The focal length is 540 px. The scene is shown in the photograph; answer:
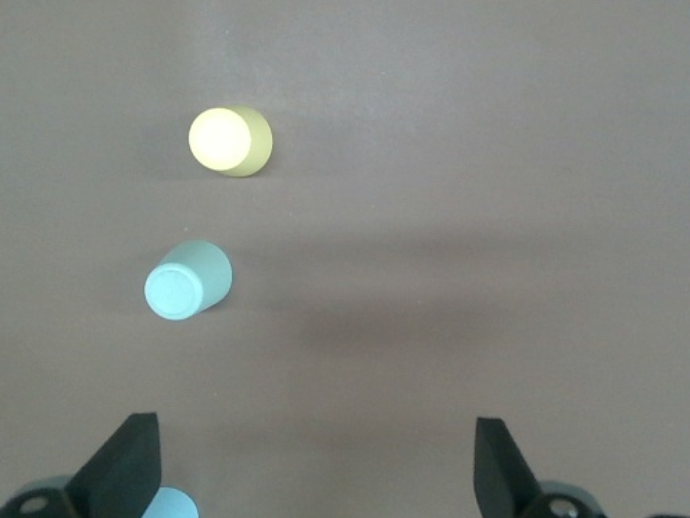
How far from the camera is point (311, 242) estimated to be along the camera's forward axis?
59.0 cm

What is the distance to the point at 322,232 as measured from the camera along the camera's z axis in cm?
58.8

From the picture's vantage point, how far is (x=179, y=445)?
64.0 cm

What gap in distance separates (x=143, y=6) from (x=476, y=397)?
55.8 cm

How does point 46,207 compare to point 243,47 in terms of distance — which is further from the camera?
point 46,207

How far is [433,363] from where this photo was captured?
614 mm

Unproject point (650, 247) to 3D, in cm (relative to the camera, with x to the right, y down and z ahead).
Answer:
(33.8, -1.3, 58.3)

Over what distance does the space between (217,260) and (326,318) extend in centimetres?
13.6

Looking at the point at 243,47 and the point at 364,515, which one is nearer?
the point at 243,47

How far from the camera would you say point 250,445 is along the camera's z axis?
63.8 centimetres

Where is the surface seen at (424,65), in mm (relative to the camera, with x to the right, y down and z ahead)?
(83, -202, 550)

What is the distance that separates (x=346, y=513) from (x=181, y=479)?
200mm

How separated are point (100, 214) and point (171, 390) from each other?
21.4 cm

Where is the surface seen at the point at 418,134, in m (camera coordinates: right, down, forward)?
(0.078, -0.133, 0.564)

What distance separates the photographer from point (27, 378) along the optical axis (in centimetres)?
62.8

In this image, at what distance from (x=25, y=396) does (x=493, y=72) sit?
2.092 ft

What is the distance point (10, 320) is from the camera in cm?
61.4

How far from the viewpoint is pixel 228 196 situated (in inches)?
22.92

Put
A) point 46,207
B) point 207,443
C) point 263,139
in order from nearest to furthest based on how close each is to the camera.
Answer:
point 263,139 < point 46,207 < point 207,443

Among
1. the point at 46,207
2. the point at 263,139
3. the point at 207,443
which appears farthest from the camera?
the point at 207,443

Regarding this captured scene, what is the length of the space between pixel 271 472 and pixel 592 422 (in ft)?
1.24

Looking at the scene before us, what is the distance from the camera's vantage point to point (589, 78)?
21.61 inches
